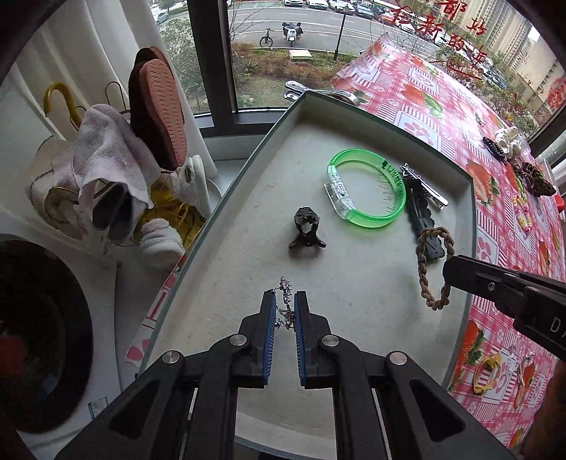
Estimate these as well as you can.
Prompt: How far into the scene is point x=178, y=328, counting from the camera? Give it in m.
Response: 0.138 m.

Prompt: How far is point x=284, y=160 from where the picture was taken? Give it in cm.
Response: 19.2 cm.

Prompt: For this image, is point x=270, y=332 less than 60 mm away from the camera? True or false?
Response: False.

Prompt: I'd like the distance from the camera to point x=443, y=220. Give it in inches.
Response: 7.2 in.

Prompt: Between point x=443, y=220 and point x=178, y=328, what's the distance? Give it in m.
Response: 0.261 m.

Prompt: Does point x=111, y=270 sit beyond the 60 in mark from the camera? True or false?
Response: False.

